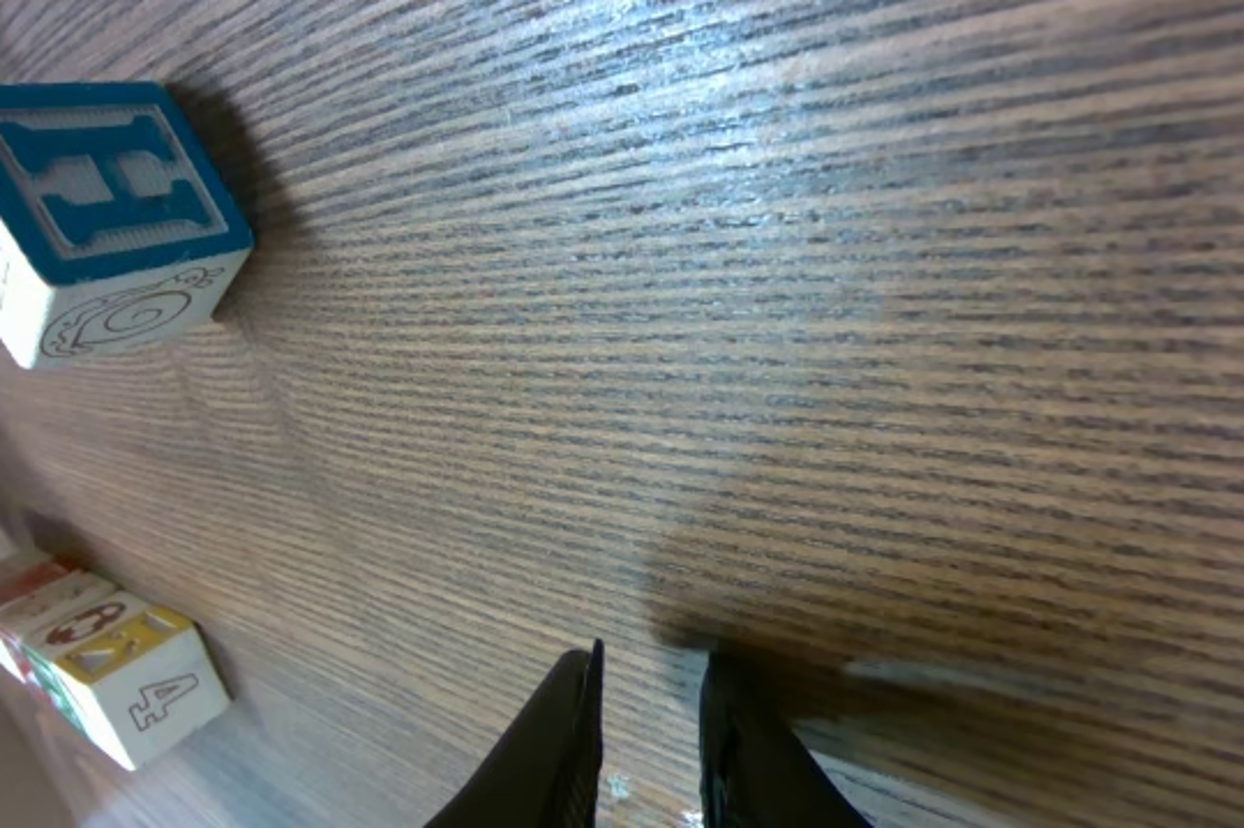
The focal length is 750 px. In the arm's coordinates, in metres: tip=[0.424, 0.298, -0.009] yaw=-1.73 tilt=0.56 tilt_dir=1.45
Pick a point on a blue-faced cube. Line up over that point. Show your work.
Blue-faced cube: pixel (79, 213)
Going straight down, the gripper lands at: (679, 654)
Gap right in the picture: about -0.085 m
Gap up in the picture: about 0.052 m
Picture right, in the arm's axes = (cos(yaw), sin(yaw)) = (cos(-1.73), sin(-1.73)) = (-0.159, -0.987)
Picture up, in the arm's axes = (-sin(yaw), cos(yaw)) = (0.987, -0.159)
Move = gap right * picture right + gap up * picture up = -0.085 * (-0.159, -0.987) + 0.052 * (0.987, -0.159) = (0.065, 0.076) m
Target = tip + move = (0.424, 0.298) + (0.065, 0.076) = (0.489, 0.374) m
Distance to move = sqrt(0.065^2 + 0.076^2) = 0.100 m
Lined up before the move (within 0.02 m)? 0.100 >= 0.02, so no
